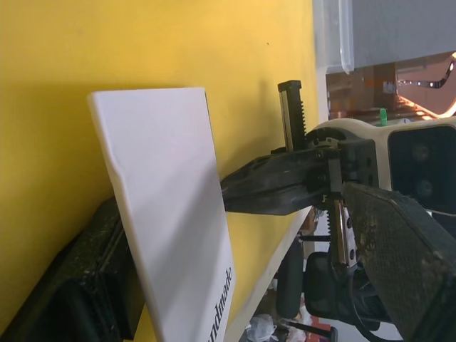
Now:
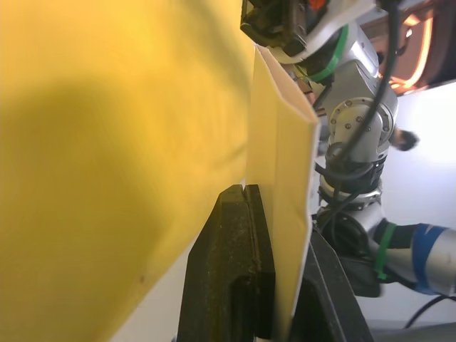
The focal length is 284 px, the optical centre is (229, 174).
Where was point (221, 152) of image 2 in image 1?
hidden
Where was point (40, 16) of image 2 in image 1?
[192, 69]
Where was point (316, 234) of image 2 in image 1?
on the gripper
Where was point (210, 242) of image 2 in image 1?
on the gripper
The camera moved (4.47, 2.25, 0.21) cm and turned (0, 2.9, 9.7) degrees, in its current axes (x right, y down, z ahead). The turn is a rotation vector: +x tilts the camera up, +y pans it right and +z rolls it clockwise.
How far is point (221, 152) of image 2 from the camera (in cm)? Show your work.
Match in image 1: hidden, so can't triangulate
Depth ≈ 23.7 cm
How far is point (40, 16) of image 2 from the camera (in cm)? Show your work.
Match in image 1: (192, 69)
Lens distortion: small
Without the rotation = (192, 69) rotated by (0, -2.9, -9.7) degrees = (160, 77)
Disparity in x = 160 − 40 = 120 px
Pixels from centre = 160 − 229 = -69 px
Depth = (focal length × move right − pixels from centre × move ahead) / disparity = (284 × 4.47 − (-69) × 0.21) / 120 = (1269.48 − (-14.49)) / 120 = 1283.97 / 120 = 10.7 cm
